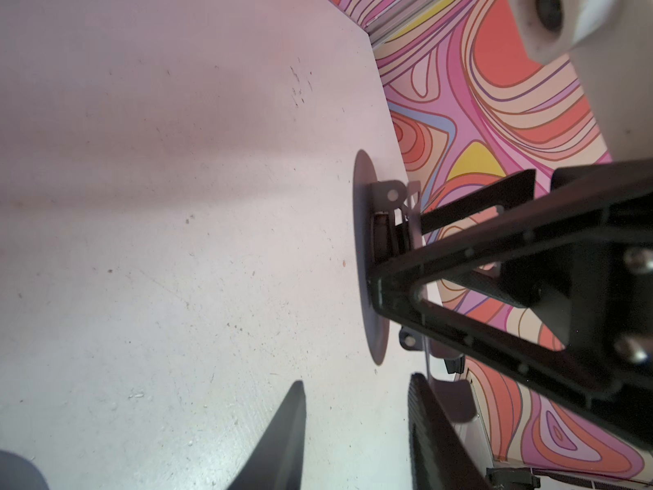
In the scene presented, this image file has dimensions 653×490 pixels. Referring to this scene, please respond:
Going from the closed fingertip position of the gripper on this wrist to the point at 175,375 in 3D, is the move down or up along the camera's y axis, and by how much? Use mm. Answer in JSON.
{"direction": "down", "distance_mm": 27}

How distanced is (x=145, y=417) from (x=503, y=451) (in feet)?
2.663

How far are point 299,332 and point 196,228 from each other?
0.414 ft

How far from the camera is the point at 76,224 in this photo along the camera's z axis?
0.158m

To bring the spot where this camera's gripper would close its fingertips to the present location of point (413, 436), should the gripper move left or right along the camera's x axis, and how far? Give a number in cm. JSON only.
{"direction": "right", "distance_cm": 1.9}

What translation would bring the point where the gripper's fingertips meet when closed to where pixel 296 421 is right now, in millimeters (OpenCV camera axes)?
(-16, -5, -20)

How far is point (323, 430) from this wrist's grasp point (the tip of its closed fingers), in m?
0.203

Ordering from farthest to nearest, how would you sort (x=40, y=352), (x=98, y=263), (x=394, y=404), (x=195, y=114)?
(x=394, y=404)
(x=195, y=114)
(x=98, y=263)
(x=40, y=352)

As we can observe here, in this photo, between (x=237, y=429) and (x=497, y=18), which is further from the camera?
(x=497, y=18)

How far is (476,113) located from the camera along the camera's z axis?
0.532 m

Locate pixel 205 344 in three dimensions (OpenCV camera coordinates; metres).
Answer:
(-0.082, 0.064, 0.197)

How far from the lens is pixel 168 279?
0.615 feet

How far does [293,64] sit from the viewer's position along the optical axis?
342mm

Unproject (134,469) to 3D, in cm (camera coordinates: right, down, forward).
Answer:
(-10.2, 11.2, 15.6)

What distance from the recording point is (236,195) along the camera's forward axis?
0.788 feet

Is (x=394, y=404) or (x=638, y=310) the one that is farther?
(x=394, y=404)

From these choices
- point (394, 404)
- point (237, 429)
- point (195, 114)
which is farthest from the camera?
point (394, 404)

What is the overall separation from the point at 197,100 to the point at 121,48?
51 millimetres

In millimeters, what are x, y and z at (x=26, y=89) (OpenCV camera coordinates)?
(-155, -76, 154)

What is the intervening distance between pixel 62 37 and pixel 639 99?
28.2cm

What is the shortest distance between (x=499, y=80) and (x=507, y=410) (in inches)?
26.85

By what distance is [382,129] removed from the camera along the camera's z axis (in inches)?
20.56

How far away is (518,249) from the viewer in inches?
2.86

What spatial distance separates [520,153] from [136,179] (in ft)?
1.980

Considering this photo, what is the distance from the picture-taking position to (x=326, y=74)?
0.399 metres

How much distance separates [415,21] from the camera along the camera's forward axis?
0.567 m

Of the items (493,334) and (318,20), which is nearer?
(493,334)
